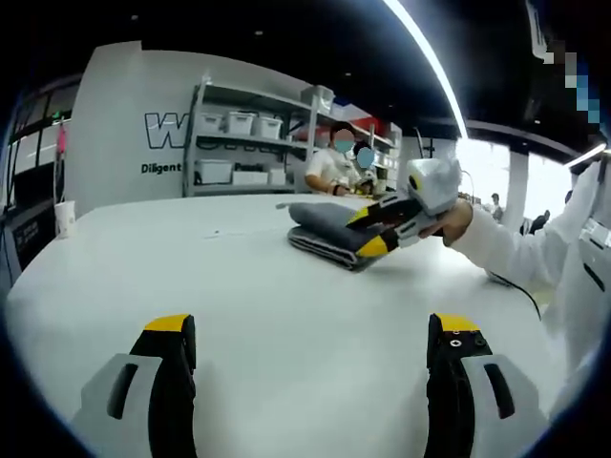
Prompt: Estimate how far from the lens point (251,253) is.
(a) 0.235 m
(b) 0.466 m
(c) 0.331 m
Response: c

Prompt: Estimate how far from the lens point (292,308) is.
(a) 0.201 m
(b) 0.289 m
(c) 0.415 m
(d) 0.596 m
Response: a

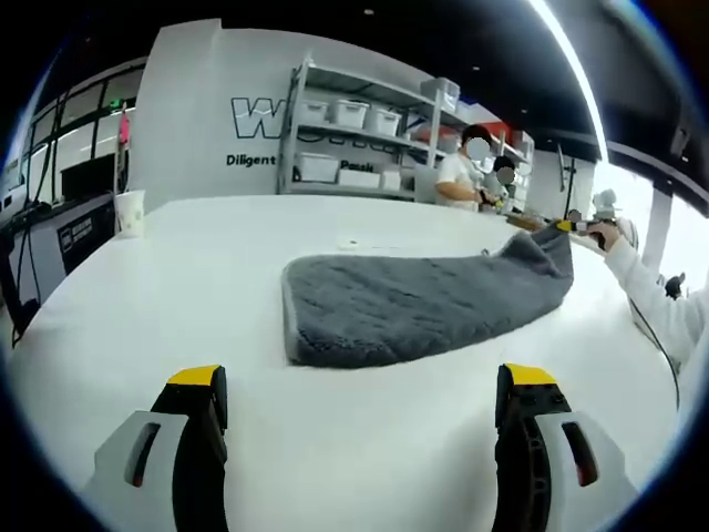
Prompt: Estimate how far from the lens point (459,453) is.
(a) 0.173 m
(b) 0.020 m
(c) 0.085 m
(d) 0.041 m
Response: c

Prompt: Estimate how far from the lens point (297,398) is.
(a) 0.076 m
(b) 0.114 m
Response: b

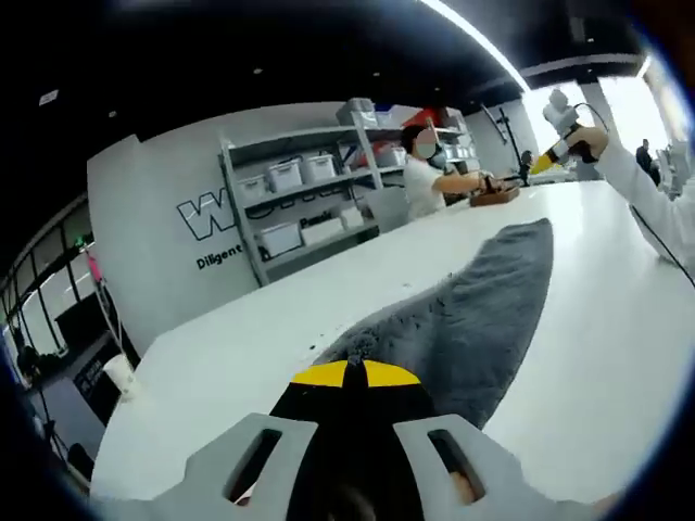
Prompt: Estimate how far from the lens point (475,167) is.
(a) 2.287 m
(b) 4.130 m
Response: b

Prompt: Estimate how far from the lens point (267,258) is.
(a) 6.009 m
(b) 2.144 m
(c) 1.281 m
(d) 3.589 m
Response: b

